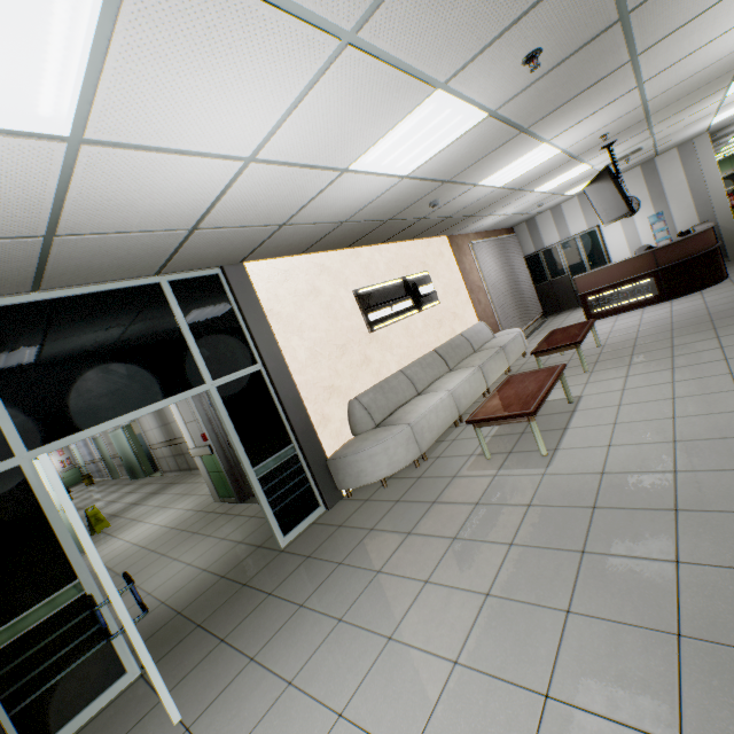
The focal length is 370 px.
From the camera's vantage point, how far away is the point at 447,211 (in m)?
6.34

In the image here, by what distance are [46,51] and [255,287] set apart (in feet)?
11.0

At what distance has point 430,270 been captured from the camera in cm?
795

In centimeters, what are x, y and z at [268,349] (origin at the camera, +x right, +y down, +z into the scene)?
(-122, -22, 457)

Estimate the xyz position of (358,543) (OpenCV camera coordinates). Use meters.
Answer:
(-0.09, 1.76, 3.68)

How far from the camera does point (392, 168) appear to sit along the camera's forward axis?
357cm

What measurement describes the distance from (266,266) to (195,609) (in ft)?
13.0

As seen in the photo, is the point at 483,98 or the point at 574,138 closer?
the point at 483,98

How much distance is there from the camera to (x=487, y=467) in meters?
4.12

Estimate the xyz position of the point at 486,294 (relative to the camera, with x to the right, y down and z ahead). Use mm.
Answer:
(3181, -1933, 9742)

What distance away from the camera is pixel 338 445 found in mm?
5059

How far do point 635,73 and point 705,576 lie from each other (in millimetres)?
4580

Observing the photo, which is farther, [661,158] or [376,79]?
[661,158]

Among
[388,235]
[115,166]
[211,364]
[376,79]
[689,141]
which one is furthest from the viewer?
[689,141]

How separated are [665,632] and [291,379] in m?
3.97

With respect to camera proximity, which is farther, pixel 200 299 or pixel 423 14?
pixel 200 299

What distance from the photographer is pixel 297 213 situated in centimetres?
375

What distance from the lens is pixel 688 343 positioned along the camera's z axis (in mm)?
5297

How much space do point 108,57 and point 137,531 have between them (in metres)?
8.06

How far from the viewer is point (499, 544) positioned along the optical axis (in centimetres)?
287

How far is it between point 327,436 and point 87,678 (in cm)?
305

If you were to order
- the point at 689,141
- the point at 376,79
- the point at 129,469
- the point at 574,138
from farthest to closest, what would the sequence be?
the point at 129,469, the point at 689,141, the point at 574,138, the point at 376,79

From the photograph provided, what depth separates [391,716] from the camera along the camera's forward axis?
1.94 m
